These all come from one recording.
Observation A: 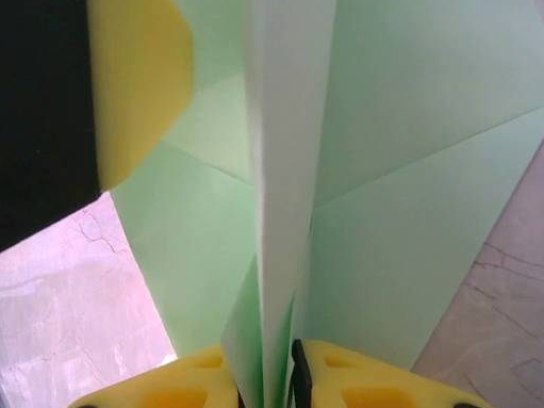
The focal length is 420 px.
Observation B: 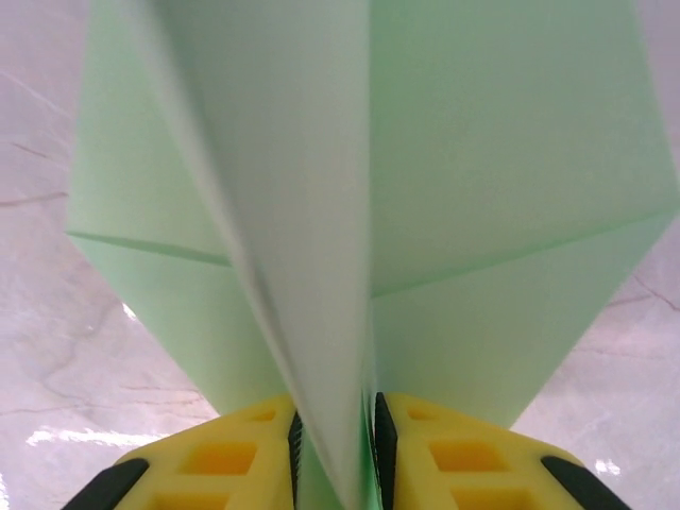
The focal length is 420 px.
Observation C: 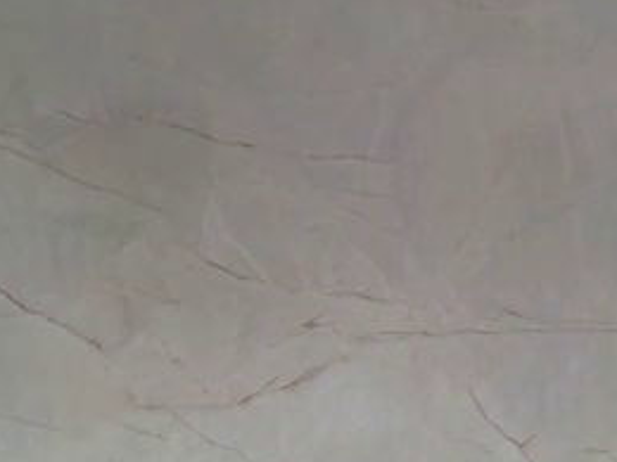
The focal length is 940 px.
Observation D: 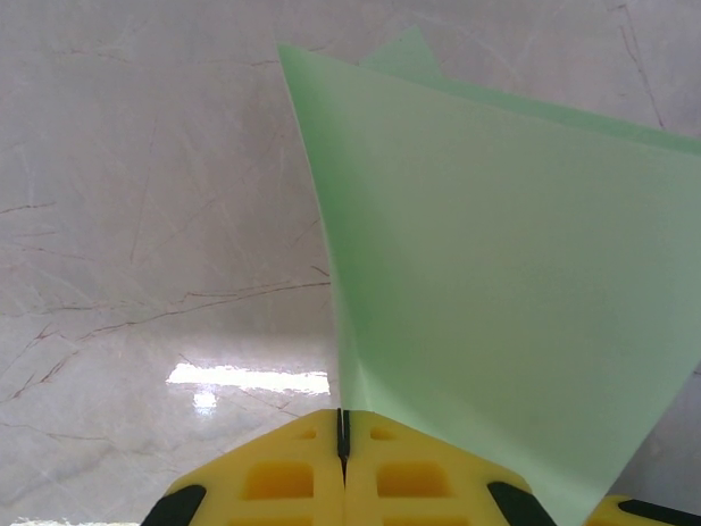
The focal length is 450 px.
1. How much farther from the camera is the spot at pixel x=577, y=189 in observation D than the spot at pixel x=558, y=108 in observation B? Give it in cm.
3.6 cm.
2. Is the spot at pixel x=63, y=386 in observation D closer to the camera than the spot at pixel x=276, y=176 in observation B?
No.
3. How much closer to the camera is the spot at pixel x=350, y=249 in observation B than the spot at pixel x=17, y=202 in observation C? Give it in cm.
7.9 cm.
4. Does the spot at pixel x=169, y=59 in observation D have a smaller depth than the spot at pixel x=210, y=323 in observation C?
Yes.
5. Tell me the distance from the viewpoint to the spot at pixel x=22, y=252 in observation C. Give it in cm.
16.5 cm.
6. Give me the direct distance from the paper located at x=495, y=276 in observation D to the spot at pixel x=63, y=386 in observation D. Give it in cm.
11.7 cm.
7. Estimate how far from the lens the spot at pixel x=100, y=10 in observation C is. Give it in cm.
16.4 cm.
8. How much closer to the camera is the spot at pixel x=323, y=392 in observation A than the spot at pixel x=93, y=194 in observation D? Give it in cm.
3.7 cm.
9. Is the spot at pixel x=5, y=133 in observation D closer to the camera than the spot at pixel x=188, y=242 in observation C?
Yes.
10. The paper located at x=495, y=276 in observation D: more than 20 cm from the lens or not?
No.
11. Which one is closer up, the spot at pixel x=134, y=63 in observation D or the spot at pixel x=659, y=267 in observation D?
The spot at pixel x=134, y=63 in observation D.
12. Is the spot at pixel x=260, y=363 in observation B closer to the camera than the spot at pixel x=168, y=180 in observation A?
Yes.
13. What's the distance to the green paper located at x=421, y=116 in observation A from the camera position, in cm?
8.1 cm.
